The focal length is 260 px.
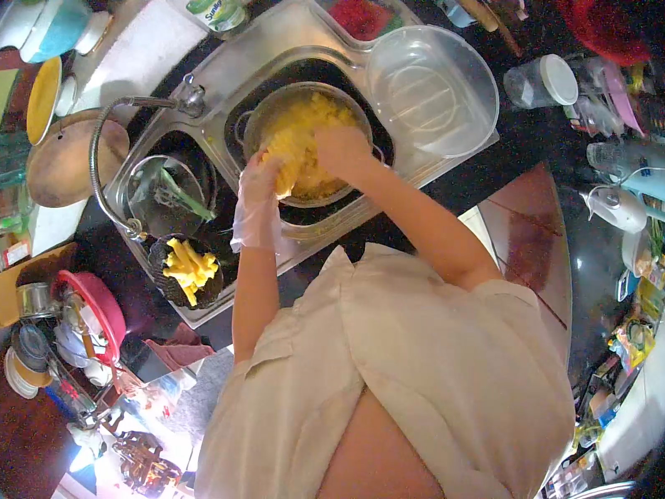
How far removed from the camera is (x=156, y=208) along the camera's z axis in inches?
23.03

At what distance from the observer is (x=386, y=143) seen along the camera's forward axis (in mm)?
455

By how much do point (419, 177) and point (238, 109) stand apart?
383 mm

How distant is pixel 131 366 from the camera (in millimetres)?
795

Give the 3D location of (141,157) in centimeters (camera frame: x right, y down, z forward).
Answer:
(-44.7, -22.5, 45.2)

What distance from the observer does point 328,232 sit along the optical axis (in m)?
0.508

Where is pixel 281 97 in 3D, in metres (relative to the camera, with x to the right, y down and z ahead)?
(-0.100, -0.315, 0.456)

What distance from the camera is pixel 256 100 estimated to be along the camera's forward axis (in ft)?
1.456

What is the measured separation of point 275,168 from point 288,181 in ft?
0.134

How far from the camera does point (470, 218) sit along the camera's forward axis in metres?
1.221

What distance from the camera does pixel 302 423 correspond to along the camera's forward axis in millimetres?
173

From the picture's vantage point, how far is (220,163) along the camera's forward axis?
1.537ft

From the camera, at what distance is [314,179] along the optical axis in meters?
0.536

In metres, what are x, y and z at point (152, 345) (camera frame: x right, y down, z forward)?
(-0.599, 0.323, 0.661)

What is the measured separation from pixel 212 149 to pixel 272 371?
443 millimetres
